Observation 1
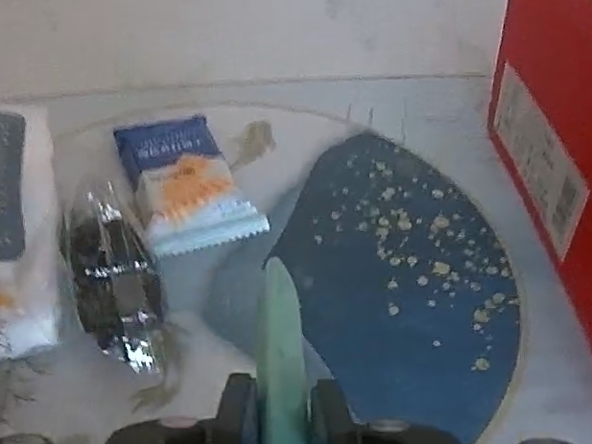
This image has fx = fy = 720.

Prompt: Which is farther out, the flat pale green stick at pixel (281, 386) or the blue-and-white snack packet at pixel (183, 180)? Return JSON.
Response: {"result": "blue-and-white snack packet"}

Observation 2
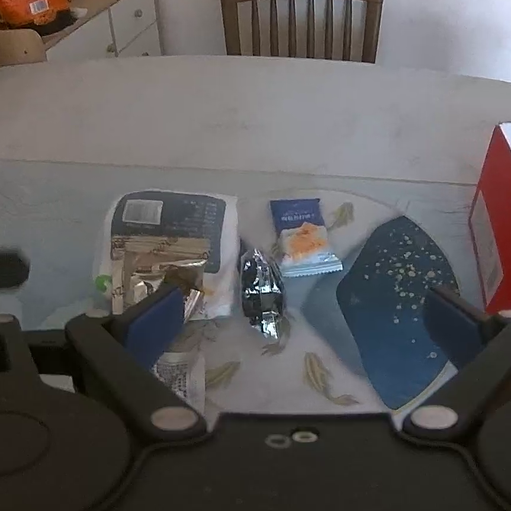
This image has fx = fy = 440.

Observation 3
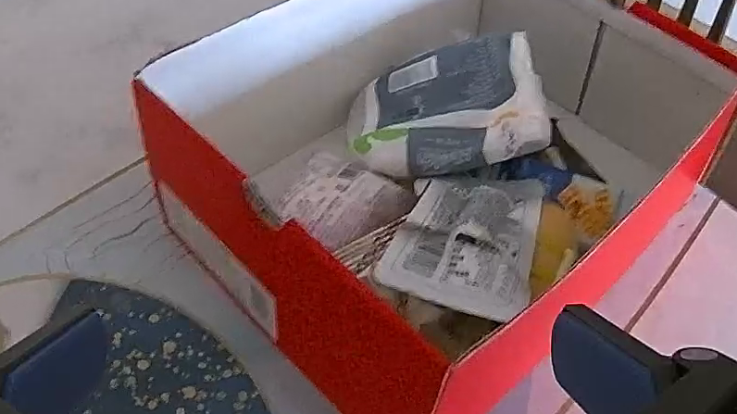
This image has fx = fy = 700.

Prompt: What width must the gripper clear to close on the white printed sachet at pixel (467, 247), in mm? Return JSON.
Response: {"result_mm": 67}

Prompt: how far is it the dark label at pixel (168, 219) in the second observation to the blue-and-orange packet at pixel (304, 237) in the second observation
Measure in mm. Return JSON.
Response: {"result_mm": 113}

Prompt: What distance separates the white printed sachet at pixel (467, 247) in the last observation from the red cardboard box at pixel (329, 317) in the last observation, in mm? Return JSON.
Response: {"result_mm": 75}

